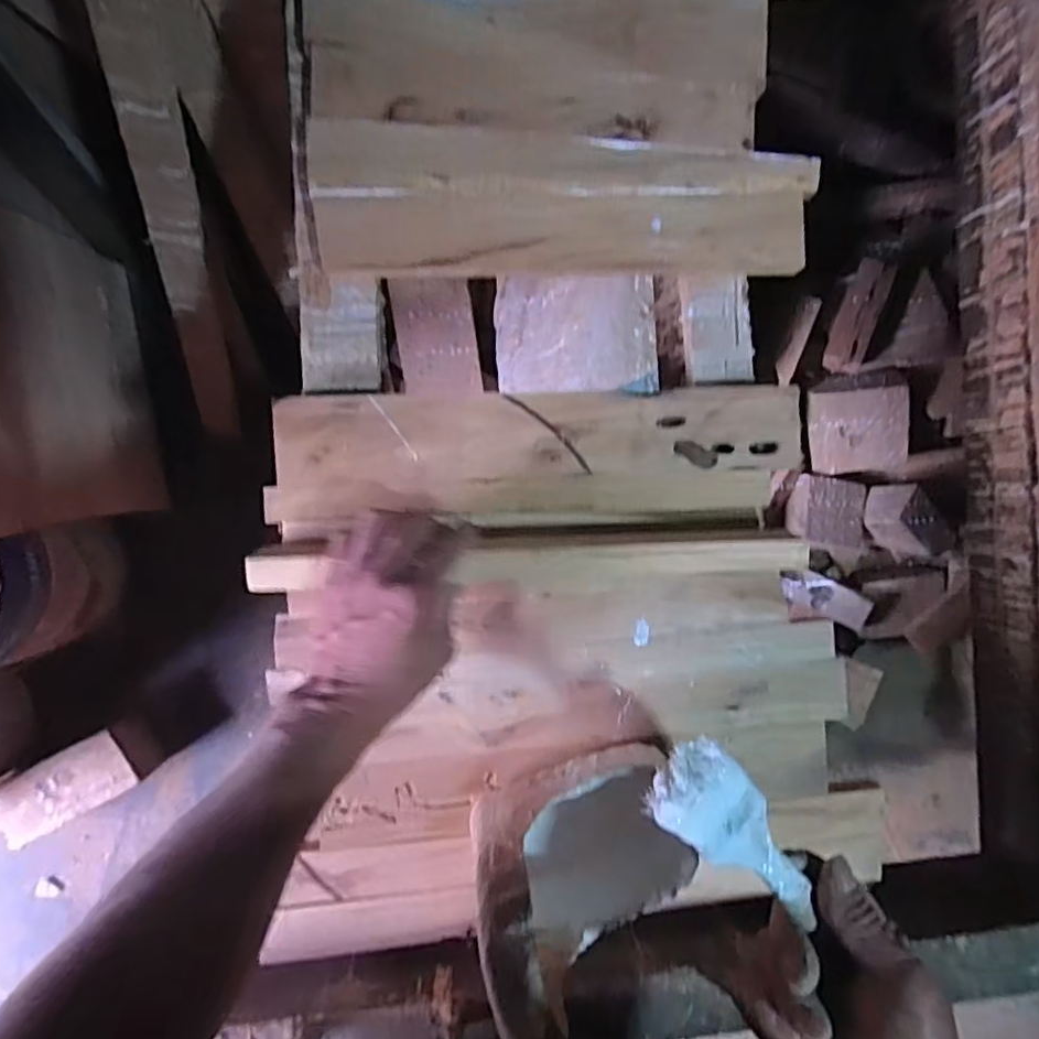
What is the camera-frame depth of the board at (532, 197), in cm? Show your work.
Edges: (308, 194), (802, 227)
Physical span across the view ≈ 38.2 cm
Apparent span = √((802 − 308)² + (227 − 194)²) = 495 px
Focal length ≈ 660 px
Depth = focal length × physical span / apparent span = 660 × 38.2 / 495 = 50.9 cm
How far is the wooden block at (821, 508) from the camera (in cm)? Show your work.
Edges: (785, 512), (864, 512)
Physical span across the view ≈ 14.5 cm
Apparent span = 864 − 785 = 79 px
Depth = focal length × physical span / apparent span = 660 × 14.5 / 79 = 121.1 cm
